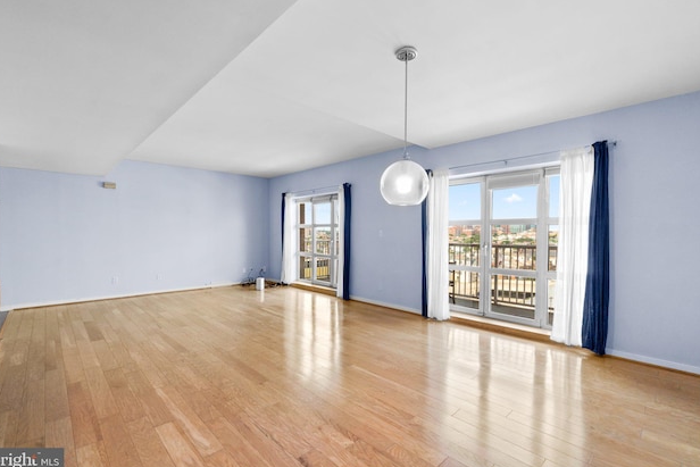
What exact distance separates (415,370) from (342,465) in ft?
4.74

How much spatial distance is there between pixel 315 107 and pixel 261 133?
1.61 m

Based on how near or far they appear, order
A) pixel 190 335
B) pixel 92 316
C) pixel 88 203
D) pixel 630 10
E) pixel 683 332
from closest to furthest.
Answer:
pixel 630 10 → pixel 683 332 → pixel 190 335 → pixel 92 316 → pixel 88 203

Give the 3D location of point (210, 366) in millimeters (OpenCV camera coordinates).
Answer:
(-1391, 1328, 3160)

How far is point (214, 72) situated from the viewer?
7.29 ft

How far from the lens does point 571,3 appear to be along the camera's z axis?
6.04ft

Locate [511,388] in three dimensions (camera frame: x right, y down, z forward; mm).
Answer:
(1410, 1344, 2761)

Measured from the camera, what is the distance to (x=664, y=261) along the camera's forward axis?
3.22m

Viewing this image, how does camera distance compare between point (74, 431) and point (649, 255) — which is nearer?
point (74, 431)

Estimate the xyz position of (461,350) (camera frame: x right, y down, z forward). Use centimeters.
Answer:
(129, 135, 365)

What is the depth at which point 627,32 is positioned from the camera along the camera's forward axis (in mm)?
2103

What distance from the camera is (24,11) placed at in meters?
1.59

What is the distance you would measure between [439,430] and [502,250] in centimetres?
327

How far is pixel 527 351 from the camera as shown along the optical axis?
3626 millimetres

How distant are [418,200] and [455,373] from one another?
1.75m

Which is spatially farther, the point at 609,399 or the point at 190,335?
the point at 190,335

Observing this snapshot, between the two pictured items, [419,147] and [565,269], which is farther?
[419,147]

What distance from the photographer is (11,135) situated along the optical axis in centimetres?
362

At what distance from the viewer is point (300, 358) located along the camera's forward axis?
3.38 m

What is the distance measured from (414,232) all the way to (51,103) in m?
4.70

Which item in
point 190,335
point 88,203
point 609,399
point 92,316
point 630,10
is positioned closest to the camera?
point 630,10

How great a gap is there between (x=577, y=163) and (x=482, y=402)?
9.68 ft

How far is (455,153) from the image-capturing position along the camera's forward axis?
4.85m
